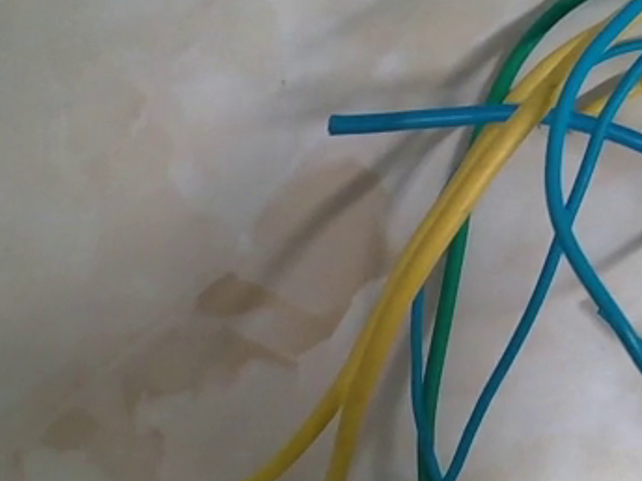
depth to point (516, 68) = 13.6 centimeters
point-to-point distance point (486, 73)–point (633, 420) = 7.0 centimeters
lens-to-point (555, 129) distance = 11.1 centimeters
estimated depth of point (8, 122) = 13.3 centimeters
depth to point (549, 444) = 13.2 centimeters
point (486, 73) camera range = 13.8 centimeters
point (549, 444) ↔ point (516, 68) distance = 6.9 centimeters
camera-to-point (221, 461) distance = 12.8 centimeters
